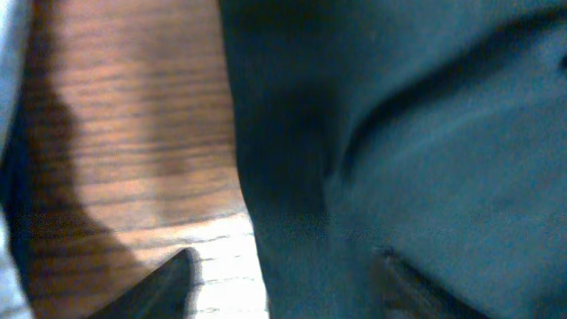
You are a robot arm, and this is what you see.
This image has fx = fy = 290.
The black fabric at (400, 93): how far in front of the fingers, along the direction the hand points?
59mm

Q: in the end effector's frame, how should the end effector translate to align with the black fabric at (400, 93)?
right: 53mm, up: 42mm

